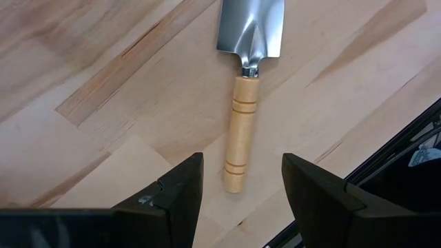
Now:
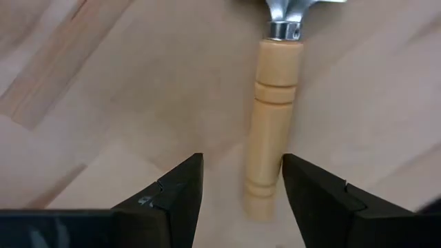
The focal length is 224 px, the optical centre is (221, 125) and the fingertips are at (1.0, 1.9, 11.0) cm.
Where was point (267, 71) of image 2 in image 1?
[240, 94]
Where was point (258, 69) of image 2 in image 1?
[235, 93]
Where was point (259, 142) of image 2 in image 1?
[234, 134]
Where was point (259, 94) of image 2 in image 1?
[235, 107]
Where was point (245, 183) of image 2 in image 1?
[224, 163]
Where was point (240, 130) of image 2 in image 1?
[221, 128]
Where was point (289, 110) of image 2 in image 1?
[251, 116]
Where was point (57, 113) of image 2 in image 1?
[99, 114]
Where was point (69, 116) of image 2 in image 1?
[106, 117]
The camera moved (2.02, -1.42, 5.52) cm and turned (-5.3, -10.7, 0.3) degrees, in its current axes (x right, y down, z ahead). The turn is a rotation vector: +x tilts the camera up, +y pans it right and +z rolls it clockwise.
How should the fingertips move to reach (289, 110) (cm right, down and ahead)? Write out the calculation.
Same point in image 1: (251, 116)
Lens distortion: small
Corrected for the turn = (251, 116) rotated by (5.3, 10.7, -0.3) degrees = (296, 94)
Shift in y = 94 − 110 = -16 px
Pixels from centre = 94 − 125 = -31 px
Depth = (focal length × move down − pixels from centre × move ahead) ÷ shift = (224 × (-1.42) − (-31) × 5.52) ÷ (-16) = (-318.08 − (-171.12)) ÷ (-16) = -146.96 ÷ (-16) = 9.2 cm
Right of the camera = (x − centre x) × depth ÷ focal length = (289 − 221) × 9.2 ÷ 224 = 2.8 cm
Down from the camera = (y − centre y) × depth ÷ focal length = (110 − 125) × 9.2 ÷ 224 = -0.6 cm
Offset = (right, down, depth) − fingertips = (2.8, -0.6, 9.2) − (1.0, 1.9, 11.0) = (1.8, -2.5, -1.8) cm
Between the fingers? no
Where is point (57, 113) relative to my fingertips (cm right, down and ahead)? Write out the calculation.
Same point in image 1: (99, 114)
Lens distortion: small
Corrected for the turn = (99, 114) rotated by (5.3, 10.7, -0.3) degrees = (148, 95)
Shift in x = 148 − 57 = 91 px
Pixels from centre = 148 − 221 = -73 px
Depth = (focal length × move right − pixels from centre × move ahead) ÷ shift = (224 × 2.02 − (-73) × 5.52) ÷ 91 = (452.48 − (-402.96)) ÷ 91 = 855.44 ÷ 91 = 9.4 cm
Right of the camera = (x − centre x) × depth ÷ focal length = (57 − 221) × 9.4 ÷ 224 = -6.9 cm
Down from the camera = (y − centre y) × depth ÷ focal length = (113 − 125) × 9.4 ÷ 224 = -0.5 cm
Offset = (right, down, depth) − fingertips = (-6.9, -0.5, 9.4) − (1.0, 1.9, 11.0) = (-7.9, -2.4, -1.6) cm
Between the fingers? no
